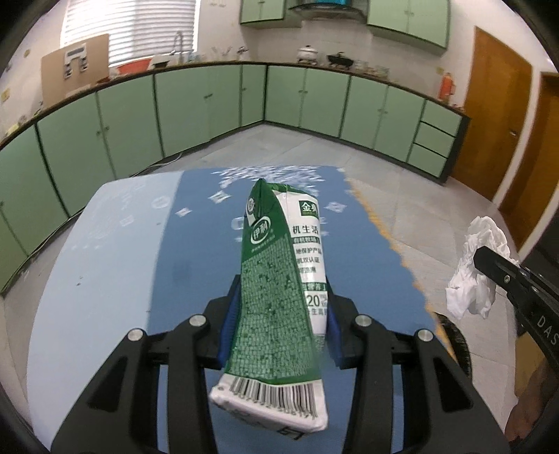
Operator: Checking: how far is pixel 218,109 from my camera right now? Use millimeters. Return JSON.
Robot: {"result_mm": 1673}
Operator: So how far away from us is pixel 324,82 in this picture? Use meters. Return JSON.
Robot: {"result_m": 1.733}
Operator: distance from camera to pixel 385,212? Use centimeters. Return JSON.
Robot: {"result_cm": 122.9}
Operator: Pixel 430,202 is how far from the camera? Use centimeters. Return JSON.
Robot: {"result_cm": 139.3}
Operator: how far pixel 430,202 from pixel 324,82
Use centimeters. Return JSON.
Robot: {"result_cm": 148.8}
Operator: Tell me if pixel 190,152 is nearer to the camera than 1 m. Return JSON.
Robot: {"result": false}
